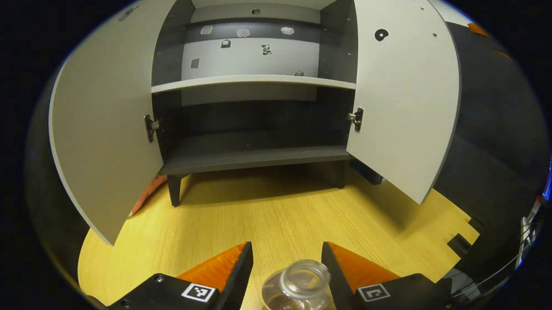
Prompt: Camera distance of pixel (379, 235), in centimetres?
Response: It's roughly 27.8 centimetres from the lens.

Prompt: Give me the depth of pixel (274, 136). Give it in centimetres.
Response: It's 48.8 centimetres away.

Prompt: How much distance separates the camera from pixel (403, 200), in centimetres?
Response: I'd say 37.2 centimetres.

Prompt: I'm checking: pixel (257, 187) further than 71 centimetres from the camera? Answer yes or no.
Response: no

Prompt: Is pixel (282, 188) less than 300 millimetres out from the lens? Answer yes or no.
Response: no

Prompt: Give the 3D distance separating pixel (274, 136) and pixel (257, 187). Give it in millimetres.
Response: Estimated: 164 millimetres.

